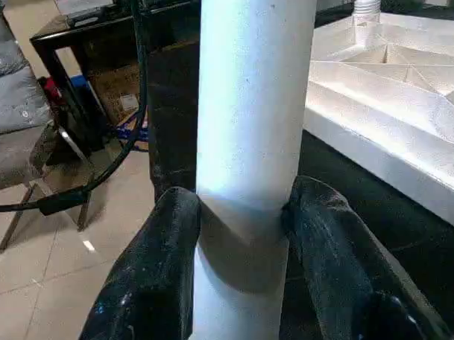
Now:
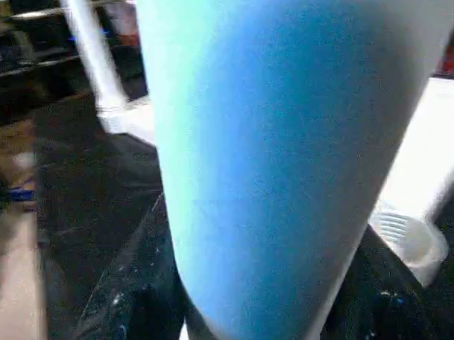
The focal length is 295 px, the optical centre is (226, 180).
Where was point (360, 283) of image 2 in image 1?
on the gripper
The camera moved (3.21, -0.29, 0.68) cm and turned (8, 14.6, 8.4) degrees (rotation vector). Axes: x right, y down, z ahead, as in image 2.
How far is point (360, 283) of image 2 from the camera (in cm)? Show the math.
In image 1: it moves with the camera, so can't triangulate
Depth by eye ≈ 6.8 cm
